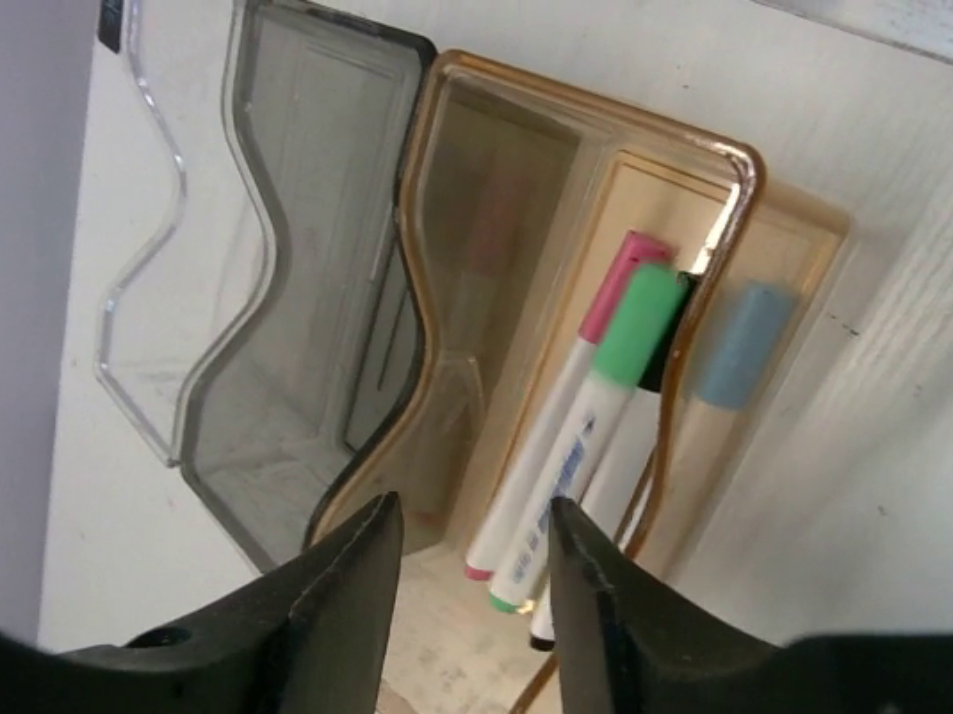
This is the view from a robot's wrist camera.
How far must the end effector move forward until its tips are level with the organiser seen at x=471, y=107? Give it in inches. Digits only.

3.0

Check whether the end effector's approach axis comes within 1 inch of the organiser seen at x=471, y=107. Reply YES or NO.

NO

